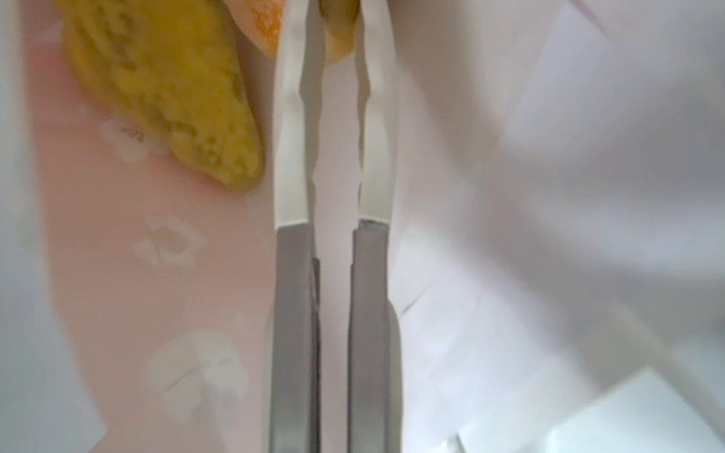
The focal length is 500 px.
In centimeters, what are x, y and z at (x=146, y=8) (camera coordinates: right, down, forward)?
(-8.8, -8.2, 20.1)

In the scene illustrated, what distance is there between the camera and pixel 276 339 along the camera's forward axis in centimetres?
8.6

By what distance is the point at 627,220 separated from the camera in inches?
4.82

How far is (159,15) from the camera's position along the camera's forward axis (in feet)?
0.667

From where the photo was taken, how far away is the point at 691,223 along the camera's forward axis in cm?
11.3

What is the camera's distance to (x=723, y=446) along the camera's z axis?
11.3 centimetres

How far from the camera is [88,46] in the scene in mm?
196

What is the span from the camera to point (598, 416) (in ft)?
0.440

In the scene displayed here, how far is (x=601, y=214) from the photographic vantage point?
12.6cm

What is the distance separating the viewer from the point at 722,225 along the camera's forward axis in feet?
0.358
